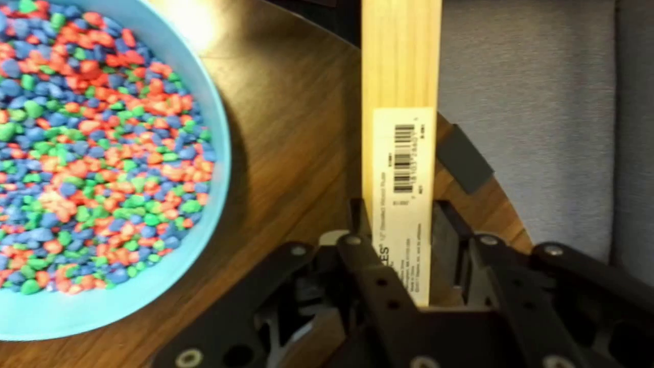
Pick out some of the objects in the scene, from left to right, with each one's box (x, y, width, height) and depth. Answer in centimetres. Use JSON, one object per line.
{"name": "light blue bowl", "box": [0, 0, 231, 340], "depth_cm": 18.6}
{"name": "colorful gravel", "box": [0, 0, 216, 294], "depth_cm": 20.5}
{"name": "gray fabric couch", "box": [439, 0, 215, 285], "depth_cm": 101.1}

